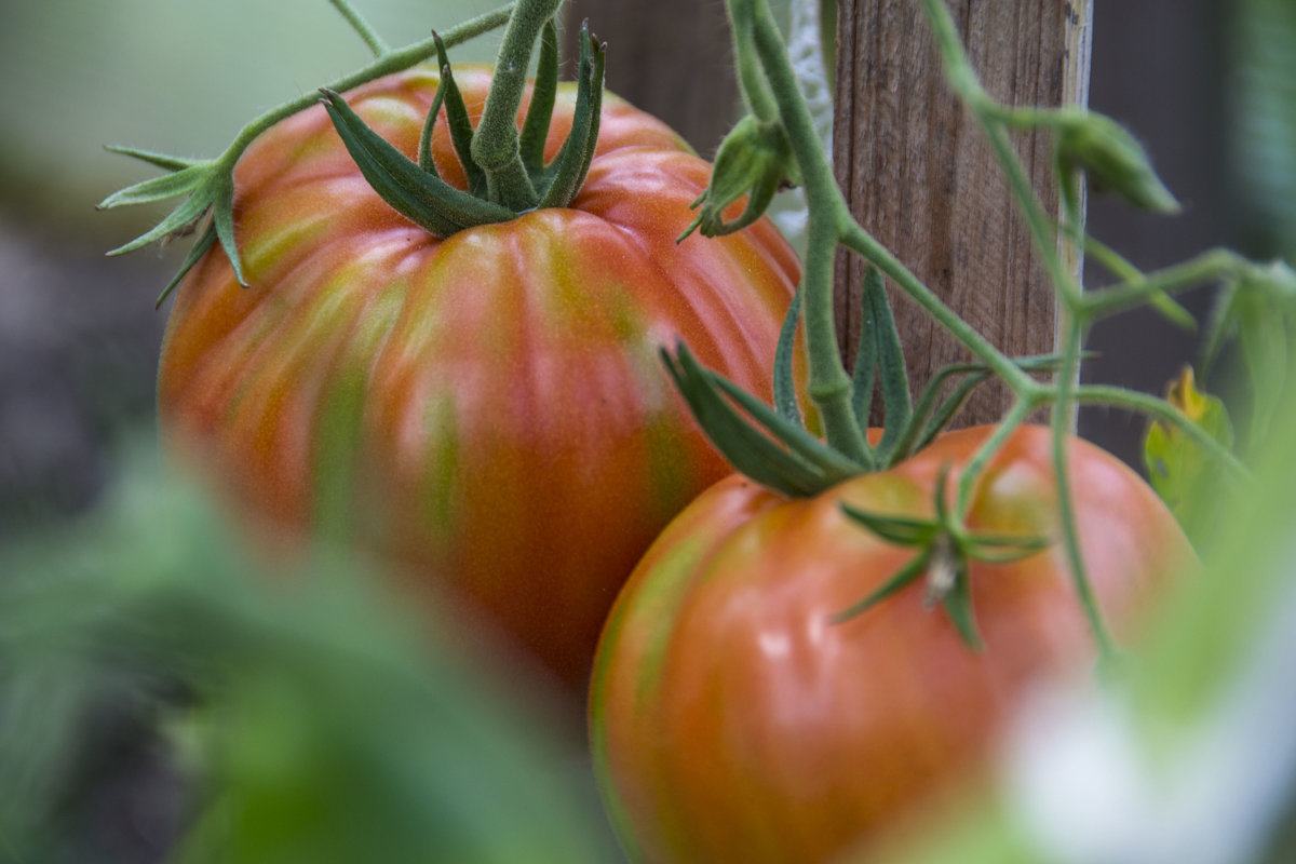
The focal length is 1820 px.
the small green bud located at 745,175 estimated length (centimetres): 2.2
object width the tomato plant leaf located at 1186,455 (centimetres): 1.6
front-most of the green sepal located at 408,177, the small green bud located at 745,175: small green bud
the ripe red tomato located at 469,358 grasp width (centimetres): 10.4
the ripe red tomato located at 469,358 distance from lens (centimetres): 30.3
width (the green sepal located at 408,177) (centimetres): 0.8
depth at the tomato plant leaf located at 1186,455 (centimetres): 33.2
